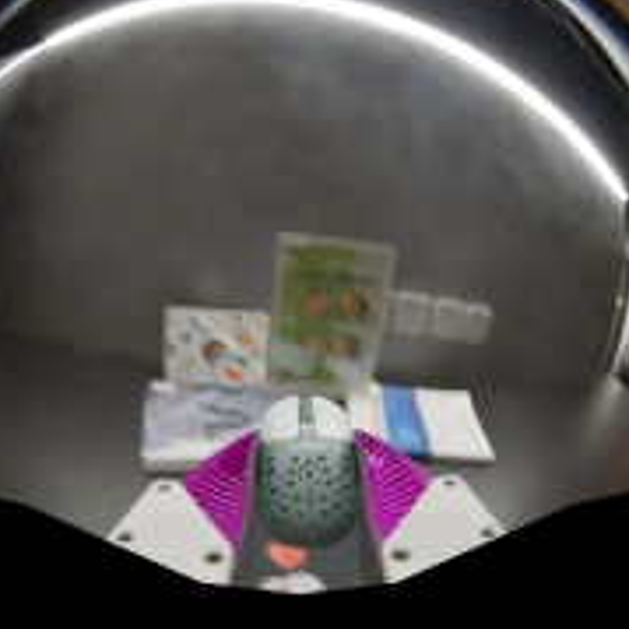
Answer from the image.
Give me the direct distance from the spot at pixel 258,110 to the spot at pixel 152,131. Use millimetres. 227 millimeters.
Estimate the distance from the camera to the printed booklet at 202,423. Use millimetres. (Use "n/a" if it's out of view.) 459 millimeters.
